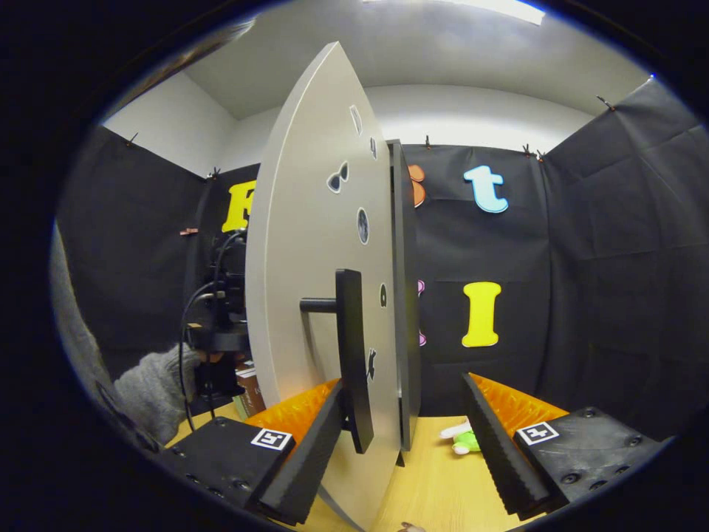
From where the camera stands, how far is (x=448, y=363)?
2.678 ft

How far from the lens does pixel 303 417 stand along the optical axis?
0.089 metres

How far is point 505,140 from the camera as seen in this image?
2.968 ft

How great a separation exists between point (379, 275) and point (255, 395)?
646 mm

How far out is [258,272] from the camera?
0.109 m

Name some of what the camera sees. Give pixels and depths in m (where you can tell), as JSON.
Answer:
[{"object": "cabinet door", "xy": [310, 290], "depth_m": 0.147}, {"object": "grey sleeve", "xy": [148, 391]}, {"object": "light wooden desk", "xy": [436, 481]}]

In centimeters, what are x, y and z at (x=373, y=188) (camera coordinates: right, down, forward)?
(2.3, -12.3, 31.4)

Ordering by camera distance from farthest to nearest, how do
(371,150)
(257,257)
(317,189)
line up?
(371,150)
(317,189)
(257,257)

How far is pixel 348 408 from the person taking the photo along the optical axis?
10.9 centimetres

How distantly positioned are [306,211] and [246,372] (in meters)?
0.745

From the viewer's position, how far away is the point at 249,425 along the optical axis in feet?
0.231

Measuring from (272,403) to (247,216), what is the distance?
3.935ft

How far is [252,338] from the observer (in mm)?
106

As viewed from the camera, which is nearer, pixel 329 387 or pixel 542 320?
pixel 329 387

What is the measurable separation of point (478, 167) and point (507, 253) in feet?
1.553

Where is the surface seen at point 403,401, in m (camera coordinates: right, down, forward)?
(0.082, 0.297, 0.381)

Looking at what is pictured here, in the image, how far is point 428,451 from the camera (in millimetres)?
476

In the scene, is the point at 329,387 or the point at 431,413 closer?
the point at 329,387
